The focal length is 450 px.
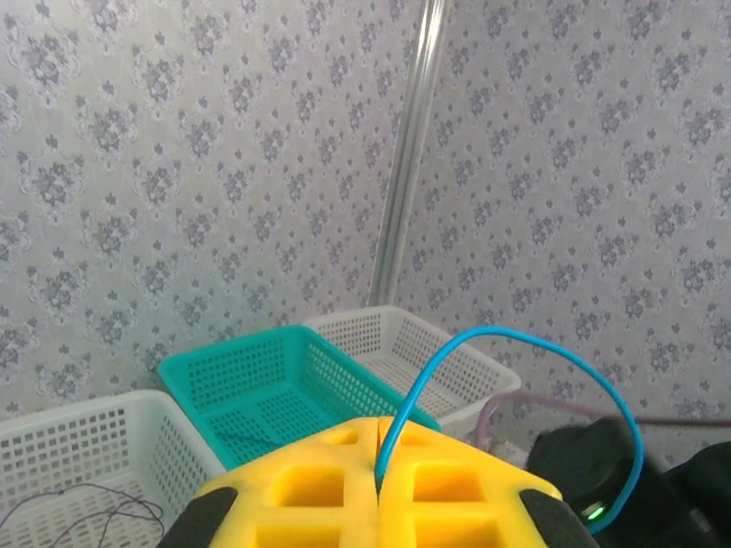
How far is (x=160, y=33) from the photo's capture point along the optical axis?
1.741ft

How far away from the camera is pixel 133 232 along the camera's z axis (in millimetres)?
584

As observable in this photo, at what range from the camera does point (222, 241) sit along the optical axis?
2.247 feet

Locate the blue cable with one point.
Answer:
[513,333]

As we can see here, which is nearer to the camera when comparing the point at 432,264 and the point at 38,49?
the point at 38,49

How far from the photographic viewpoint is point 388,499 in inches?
2.40

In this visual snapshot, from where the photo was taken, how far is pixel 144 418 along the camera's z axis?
568mm

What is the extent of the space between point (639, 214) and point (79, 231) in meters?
0.762

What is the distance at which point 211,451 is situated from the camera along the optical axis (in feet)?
1.635

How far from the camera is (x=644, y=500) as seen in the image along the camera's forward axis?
0.246 meters

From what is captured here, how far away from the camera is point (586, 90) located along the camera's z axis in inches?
27.03

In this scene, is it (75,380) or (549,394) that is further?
(549,394)

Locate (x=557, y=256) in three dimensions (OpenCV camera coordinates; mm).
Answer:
(313, -31, 749)

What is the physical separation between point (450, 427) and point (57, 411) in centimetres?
50.0

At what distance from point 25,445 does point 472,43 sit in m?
0.884

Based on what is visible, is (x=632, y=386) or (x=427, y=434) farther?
(x=632, y=386)

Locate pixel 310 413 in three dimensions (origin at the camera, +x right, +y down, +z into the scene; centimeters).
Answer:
(-10.1, 23.1, 74.2)

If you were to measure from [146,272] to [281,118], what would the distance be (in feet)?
0.992
